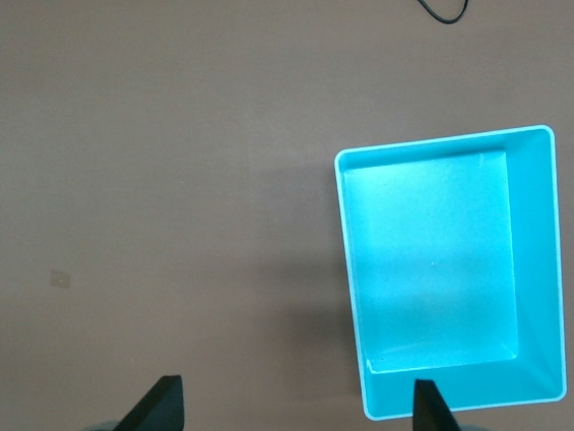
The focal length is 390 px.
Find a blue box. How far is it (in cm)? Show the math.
Pixel: (544, 265)
Edge pixels: (349, 285), (559, 262)
Span in pixels = sqrt((559 - 349)**2 + (285 - 262)**2) = 211 px
Physical span ~ 26.1 cm
Depth = focal length * physical span / span in pixels = 390 * 26.1 / 211 = 48.2 cm
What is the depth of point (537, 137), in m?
0.446
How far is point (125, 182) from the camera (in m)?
0.544
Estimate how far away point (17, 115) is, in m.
0.535
